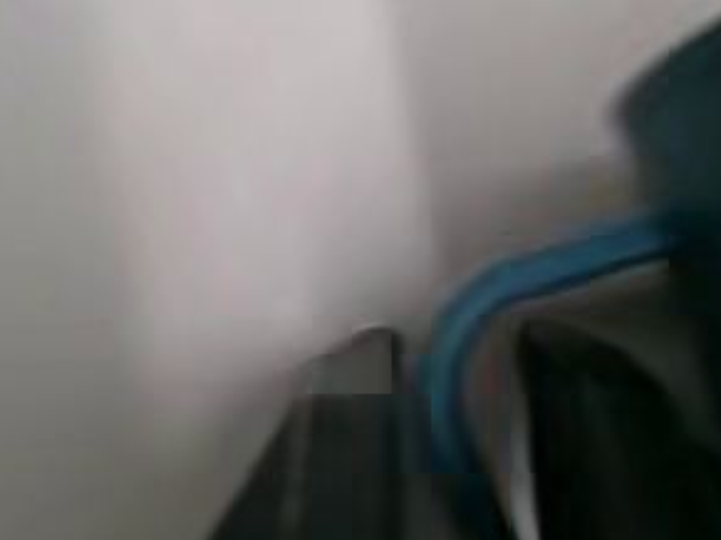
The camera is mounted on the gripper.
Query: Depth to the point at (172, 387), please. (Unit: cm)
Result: About 10.2 cm.
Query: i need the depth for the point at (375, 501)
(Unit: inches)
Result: About 2.6 in.
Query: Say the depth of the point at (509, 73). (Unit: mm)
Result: About 114 mm.
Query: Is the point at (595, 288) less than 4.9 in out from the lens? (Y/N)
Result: Y.
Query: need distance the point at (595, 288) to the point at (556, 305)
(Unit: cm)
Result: About 0.4 cm.
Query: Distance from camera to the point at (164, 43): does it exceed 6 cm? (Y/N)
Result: Y.
